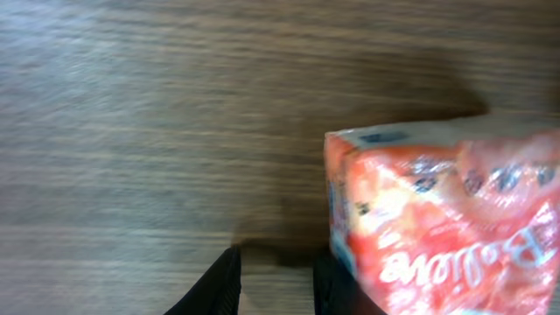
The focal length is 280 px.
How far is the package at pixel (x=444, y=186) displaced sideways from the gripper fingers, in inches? 1.4 inches to the right
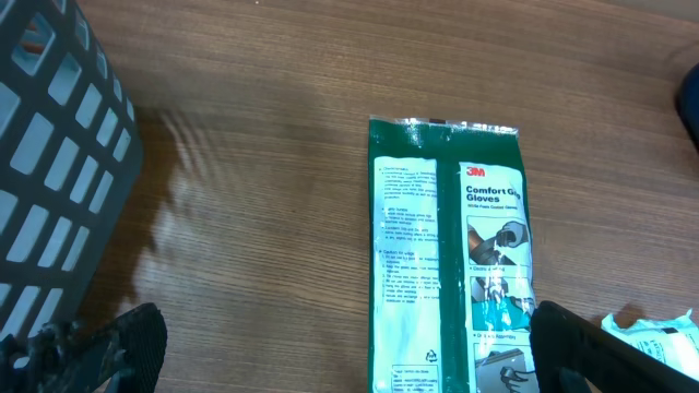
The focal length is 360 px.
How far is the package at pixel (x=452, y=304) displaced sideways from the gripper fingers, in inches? 2.9 inches to the right
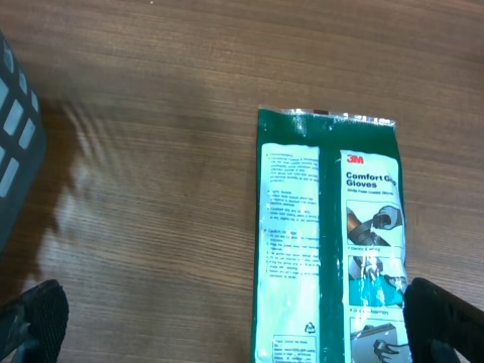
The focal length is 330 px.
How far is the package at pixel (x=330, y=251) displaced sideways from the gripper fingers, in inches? 3.0 inches to the right
